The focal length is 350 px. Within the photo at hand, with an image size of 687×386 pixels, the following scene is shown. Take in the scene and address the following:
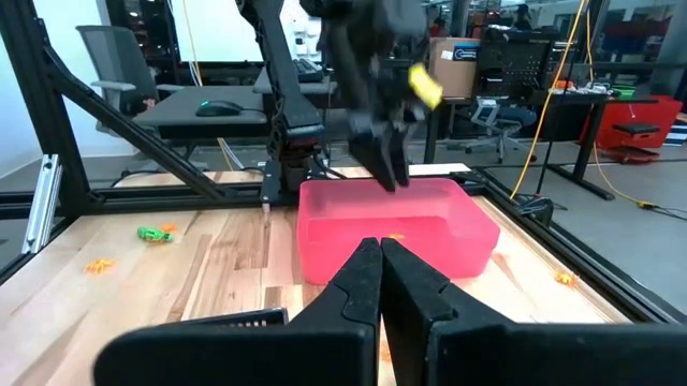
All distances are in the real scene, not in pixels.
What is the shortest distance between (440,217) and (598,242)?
204.1cm

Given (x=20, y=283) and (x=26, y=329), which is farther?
(x=20, y=283)

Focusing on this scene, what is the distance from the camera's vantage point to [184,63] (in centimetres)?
272.7

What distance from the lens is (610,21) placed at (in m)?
3.718

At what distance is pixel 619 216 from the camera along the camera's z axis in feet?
7.990

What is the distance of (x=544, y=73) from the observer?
7.104 feet

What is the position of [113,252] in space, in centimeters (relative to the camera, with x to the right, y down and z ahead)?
(-33.4, 8.4, 48.6)

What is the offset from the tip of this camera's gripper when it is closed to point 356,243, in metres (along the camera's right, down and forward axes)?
(-0.003, 0.042, 0.306)

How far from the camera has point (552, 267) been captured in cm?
47.9

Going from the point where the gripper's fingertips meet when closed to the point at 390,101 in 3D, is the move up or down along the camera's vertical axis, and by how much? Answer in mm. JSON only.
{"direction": "up", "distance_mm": 123}

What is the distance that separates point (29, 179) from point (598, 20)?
5384mm

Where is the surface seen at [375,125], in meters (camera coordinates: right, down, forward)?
(0.028, -0.074, 0.386)

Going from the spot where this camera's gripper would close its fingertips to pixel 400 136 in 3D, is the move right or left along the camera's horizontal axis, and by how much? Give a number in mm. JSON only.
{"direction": "right", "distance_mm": 52}

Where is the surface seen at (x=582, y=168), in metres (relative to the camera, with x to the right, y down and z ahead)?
(1.973, -0.204, 2.938)

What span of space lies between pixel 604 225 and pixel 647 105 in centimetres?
182.7

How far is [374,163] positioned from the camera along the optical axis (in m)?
0.408

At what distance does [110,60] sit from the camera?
2.302 metres

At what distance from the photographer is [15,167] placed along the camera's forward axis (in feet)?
9.137

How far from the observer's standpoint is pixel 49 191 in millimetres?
514

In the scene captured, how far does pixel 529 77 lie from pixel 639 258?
1.224 m

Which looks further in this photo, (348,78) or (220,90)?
(220,90)

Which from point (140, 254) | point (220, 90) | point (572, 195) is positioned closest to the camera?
point (140, 254)

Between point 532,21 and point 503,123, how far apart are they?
1.175m

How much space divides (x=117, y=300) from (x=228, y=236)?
16.7cm

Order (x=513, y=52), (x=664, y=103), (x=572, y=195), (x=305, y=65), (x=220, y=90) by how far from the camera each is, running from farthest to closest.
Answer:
(x=664, y=103), (x=572, y=195), (x=513, y=52), (x=220, y=90), (x=305, y=65)

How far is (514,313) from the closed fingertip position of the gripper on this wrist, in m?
0.358

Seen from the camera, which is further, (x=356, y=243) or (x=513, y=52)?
(x=513, y=52)
